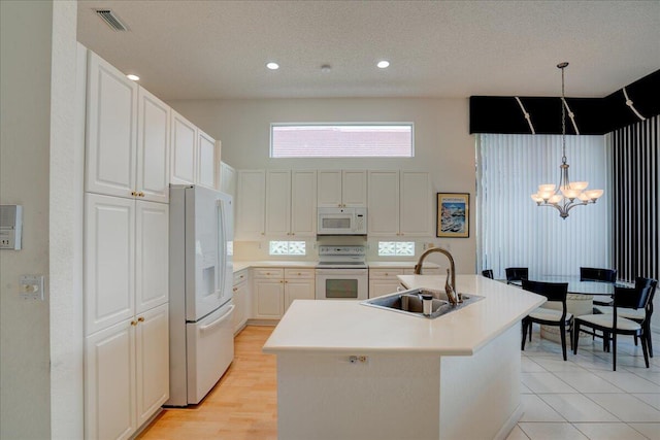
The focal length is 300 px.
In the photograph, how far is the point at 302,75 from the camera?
4012 millimetres

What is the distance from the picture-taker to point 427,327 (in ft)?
4.99

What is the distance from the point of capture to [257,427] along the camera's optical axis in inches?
82.9

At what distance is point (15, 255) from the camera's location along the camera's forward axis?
4.44 ft

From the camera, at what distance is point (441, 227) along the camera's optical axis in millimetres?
4750

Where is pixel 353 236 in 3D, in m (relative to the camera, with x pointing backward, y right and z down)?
(-4.68, 0.36, 0.26)

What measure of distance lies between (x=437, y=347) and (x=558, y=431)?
1.67 meters

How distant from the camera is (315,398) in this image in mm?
1408

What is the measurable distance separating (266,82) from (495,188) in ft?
12.7

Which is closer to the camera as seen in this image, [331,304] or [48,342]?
[48,342]

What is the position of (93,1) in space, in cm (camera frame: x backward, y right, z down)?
(-265, -211, -195)

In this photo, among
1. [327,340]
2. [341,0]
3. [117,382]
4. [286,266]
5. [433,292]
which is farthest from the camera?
[286,266]

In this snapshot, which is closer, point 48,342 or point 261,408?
point 48,342

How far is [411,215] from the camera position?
14.6ft

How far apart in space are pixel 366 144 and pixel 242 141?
2.02 meters

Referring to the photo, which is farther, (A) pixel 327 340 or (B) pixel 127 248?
(B) pixel 127 248

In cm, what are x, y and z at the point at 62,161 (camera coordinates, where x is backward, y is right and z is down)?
(-141, -126, -28)

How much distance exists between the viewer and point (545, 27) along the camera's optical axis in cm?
297

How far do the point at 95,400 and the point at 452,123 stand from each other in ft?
17.0

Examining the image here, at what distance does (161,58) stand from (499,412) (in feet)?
15.6

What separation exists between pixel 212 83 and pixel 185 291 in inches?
127

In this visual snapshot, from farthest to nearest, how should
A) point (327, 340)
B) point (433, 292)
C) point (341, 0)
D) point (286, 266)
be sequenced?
point (286, 266)
point (341, 0)
point (433, 292)
point (327, 340)

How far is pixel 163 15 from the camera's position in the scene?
2826mm
